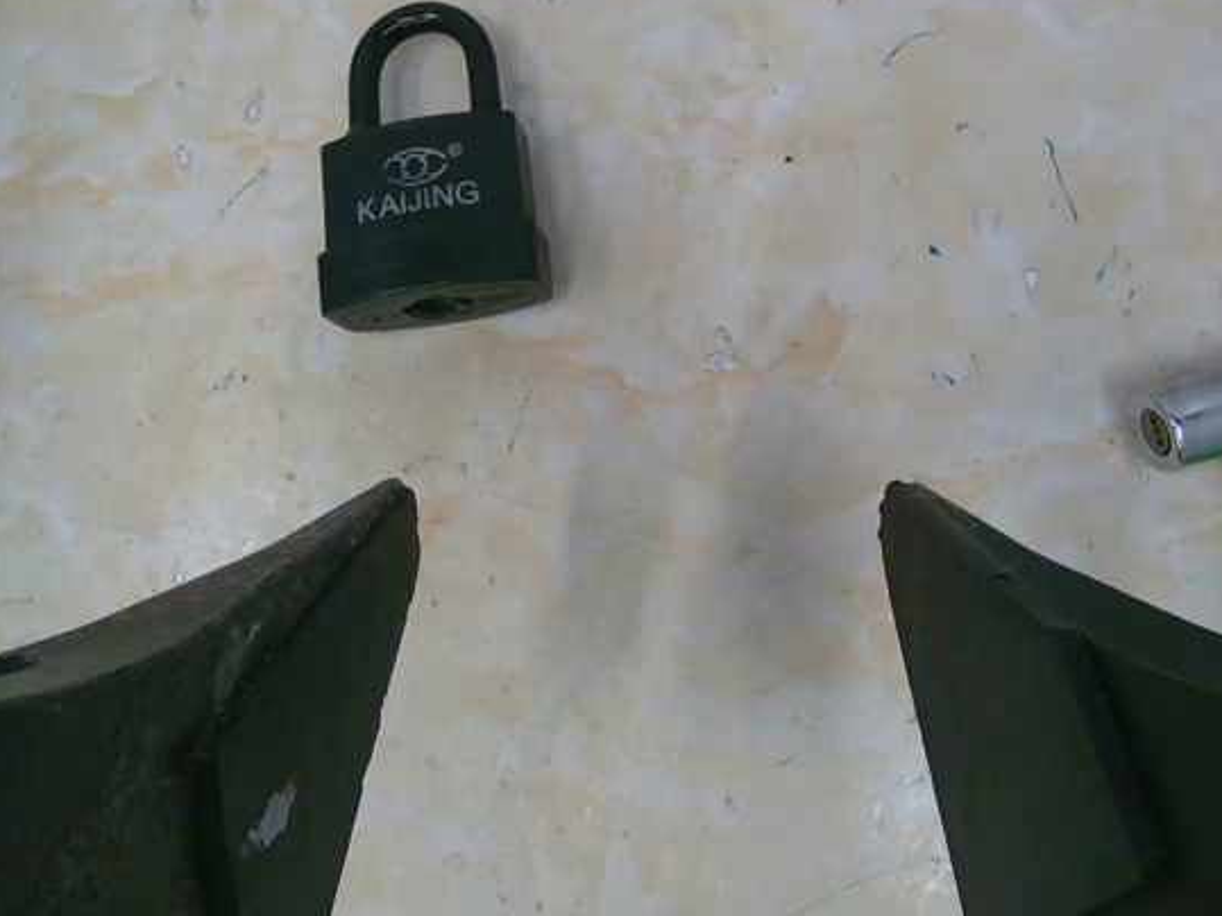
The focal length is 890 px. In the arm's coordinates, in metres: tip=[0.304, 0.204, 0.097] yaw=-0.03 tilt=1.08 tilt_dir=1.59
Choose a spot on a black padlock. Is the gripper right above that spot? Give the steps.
Black padlock: pixel (434, 236)
Spot straight below the gripper: (690, 521)
Offset right in the picture ≈ -0.061 m
Offset up in the picture ≈ 0.067 m
Picture right, in the arm's axes = (cos(yaw), sin(yaw)) = (cos(-0.03), sin(-0.03)) = (1.000, -0.030)
Picture up, in the arm's axes = (-sin(yaw), cos(yaw)) = (0.030, 1.000)
Move = offset right × picture right + offset up × picture up = -0.061 × (1.000, -0.030) + 0.067 × (0.030, 1.000) = (-0.059, 0.069) m
New position = tip + move = (0.304, 0.204) + (-0.059, 0.069) = (0.245, 0.273) m
Length of the move = √((-0.059)² + 0.069²) = 0.091 m
Lined up (within 0.02 m)? 0.091 ≥ 0.02, so no
